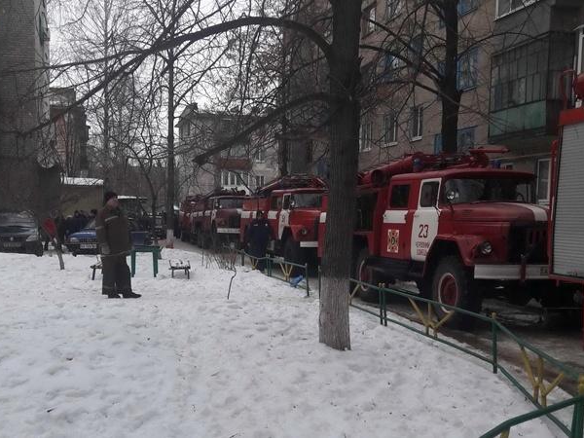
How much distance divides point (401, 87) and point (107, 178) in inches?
502

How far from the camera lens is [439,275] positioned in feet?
28.9

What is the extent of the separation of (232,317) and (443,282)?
137 inches

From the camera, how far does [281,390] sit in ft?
16.8

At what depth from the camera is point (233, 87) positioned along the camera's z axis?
705cm

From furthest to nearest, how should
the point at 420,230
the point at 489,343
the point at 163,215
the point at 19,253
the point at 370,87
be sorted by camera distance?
the point at 163,215, the point at 19,253, the point at 420,230, the point at 489,343, the point at 370,87

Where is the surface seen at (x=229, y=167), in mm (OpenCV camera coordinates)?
(-823, -670, 7388)

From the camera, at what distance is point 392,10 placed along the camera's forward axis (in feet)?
35.0

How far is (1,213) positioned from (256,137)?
16968mm

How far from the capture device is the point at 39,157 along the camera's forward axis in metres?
10.8

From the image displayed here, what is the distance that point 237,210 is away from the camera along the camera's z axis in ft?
71.8

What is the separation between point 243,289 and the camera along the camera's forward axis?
1091cm

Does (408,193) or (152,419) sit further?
(408,193)

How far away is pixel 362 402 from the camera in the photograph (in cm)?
503

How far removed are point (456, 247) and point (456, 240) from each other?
1.17 feet

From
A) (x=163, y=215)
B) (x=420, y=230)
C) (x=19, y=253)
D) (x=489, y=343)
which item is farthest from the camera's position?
(x=163, y=215)

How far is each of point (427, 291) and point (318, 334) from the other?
3.20m

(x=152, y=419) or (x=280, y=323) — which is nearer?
(x=152, y=419)

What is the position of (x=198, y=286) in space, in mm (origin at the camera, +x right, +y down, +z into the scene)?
(-1883, 1357, 11302)

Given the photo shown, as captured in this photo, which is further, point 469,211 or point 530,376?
point 469,211

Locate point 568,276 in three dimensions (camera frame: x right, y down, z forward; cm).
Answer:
(315, 66, 637)

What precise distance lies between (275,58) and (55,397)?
5235 mm

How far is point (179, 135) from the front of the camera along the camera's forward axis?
28.3 ft
